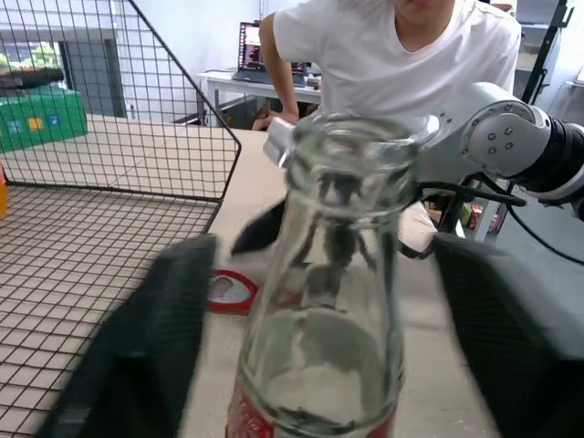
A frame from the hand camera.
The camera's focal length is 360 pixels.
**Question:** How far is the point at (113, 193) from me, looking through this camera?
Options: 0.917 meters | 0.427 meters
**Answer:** 0.427 meters

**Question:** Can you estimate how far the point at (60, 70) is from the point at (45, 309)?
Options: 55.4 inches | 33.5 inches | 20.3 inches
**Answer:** 20.3 inches

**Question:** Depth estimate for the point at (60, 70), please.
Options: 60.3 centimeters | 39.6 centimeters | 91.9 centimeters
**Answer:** 60.3 centimeters

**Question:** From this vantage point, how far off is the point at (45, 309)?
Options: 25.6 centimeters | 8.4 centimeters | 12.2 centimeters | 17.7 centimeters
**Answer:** 25.6 centimeters

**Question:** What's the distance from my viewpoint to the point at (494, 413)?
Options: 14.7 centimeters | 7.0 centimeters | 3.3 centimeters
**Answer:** 7.0 centimeters

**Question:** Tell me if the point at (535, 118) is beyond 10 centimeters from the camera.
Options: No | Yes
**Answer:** Yes

